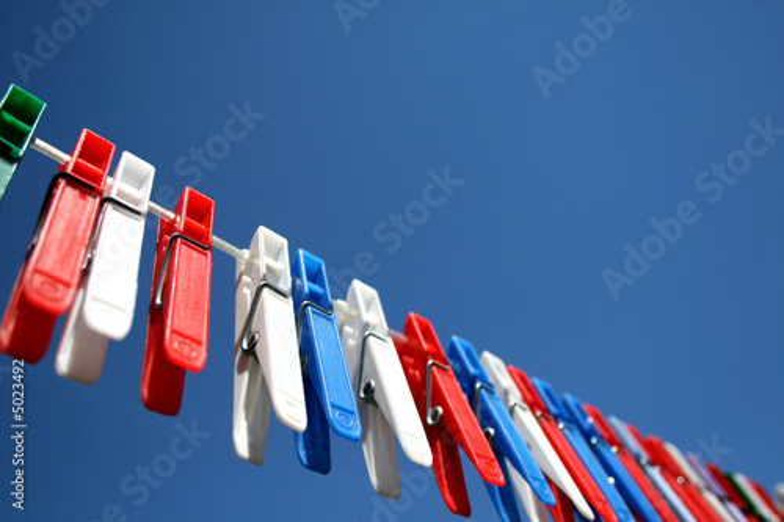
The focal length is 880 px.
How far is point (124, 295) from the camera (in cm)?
23.1
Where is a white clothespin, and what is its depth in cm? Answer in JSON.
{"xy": [265, 347], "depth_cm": 27.2}
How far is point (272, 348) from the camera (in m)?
0.270
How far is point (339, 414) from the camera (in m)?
0.269
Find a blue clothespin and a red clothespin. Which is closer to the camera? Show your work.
Blue clothespin: pixel (320, 366), depth ≈ 28.4 cm
Red clothespin: pixel (179, 303), depth ≈ 25.2 cm
Compare the depths: 25.2 < 28.4
Closer to the camera: red clothespin
